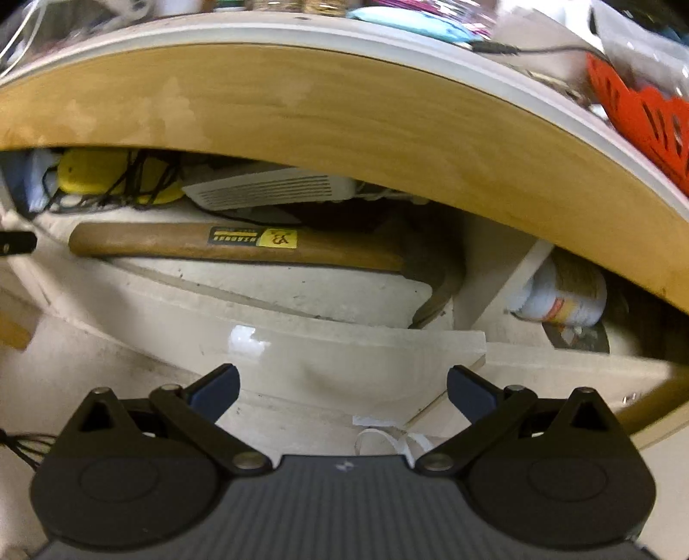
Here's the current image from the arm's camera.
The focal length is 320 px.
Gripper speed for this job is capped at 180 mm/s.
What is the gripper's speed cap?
The gripper's speed is capped at 180 mm/s.
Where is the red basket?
On top of the white-edged surface
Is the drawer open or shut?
Open
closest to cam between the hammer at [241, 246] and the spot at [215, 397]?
the spot at [215, 397]
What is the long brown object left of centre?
It is a hammer with a wooden handle.
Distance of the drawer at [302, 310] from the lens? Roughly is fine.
9 inches
